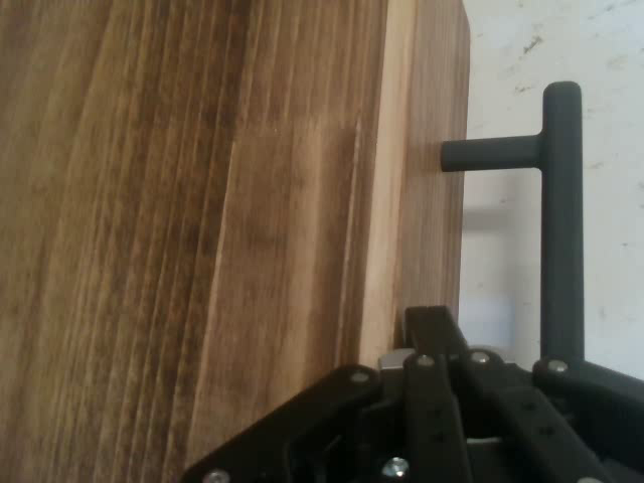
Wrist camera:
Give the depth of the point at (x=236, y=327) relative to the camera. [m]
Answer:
0.197 m
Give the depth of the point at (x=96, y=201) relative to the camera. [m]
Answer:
0.237 m
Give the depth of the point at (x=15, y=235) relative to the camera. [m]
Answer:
0.250 m
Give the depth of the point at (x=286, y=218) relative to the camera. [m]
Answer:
0.201 m
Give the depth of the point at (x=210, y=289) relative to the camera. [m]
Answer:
0.205 m
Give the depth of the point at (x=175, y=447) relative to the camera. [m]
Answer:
0.194 m
